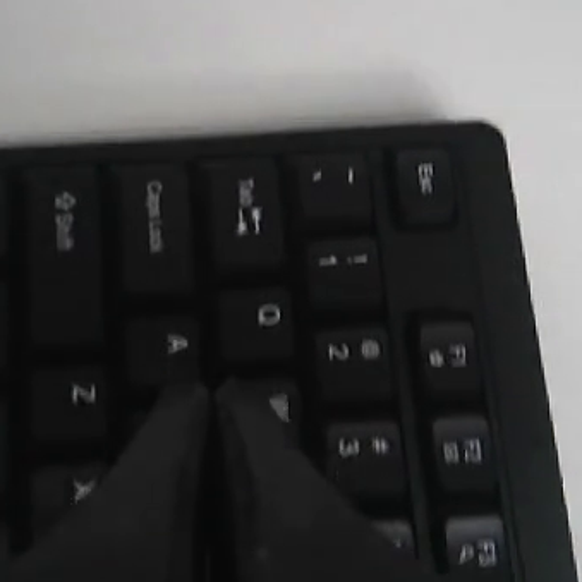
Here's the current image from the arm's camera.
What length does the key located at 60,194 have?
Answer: 3.7 cm.
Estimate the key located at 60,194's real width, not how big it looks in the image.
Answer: 1.5 cm.
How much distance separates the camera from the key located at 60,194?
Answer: 17.5 cm.
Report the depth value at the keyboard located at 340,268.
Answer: 17.2 cm.
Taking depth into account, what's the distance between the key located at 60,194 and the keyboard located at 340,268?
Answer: 6.0 cm.
